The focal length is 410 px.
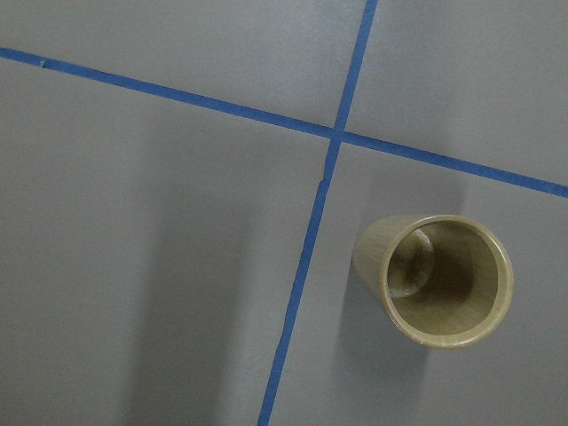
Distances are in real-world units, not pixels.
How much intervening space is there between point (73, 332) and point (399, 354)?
0.306m

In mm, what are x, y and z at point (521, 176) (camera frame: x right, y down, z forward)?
(218, -33, 379)

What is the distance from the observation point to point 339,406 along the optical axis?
38.1 centimetres

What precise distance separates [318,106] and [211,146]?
107 millimetres

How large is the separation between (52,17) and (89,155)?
0.137 metres

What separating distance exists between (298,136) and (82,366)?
29.6 centimetres

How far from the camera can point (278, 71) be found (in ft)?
1.258

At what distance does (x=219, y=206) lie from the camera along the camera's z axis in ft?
1.260

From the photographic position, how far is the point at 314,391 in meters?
0.382

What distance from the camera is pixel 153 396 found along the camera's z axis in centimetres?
38.4

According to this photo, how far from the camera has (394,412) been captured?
380 mm

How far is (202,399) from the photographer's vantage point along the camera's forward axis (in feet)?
1.258

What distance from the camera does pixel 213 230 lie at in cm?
38.4

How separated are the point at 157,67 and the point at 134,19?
0.166ft

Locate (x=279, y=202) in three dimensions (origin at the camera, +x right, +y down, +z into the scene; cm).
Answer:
(-0.6, -0.8, 38.3)

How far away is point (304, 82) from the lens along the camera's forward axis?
0.383m

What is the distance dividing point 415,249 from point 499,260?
0.118 meters

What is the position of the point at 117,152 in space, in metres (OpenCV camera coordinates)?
(-0.157, -0.056, 0.386)
